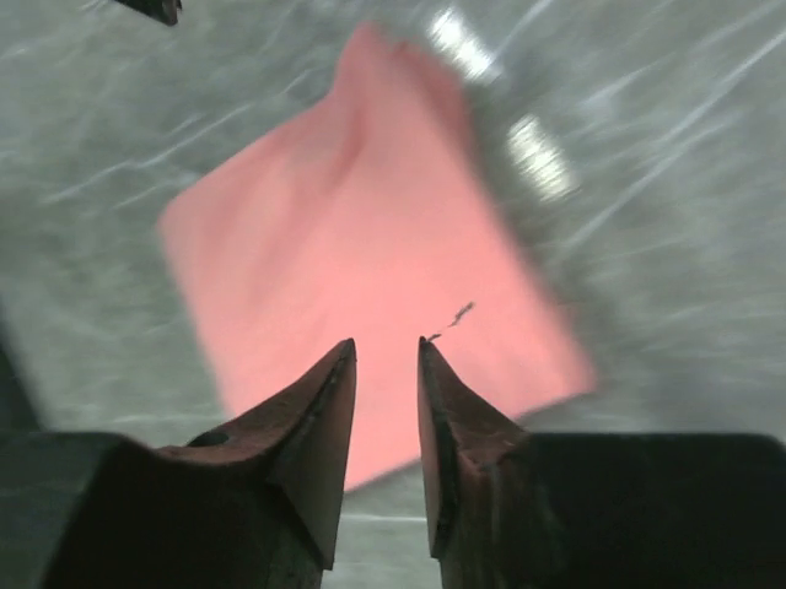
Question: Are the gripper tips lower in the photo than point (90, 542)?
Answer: no

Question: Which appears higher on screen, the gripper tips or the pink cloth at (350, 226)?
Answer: the pink cloth at (350, 226)

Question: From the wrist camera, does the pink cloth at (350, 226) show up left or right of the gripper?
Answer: left

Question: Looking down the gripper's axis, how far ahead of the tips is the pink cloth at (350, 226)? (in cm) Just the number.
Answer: 13.9

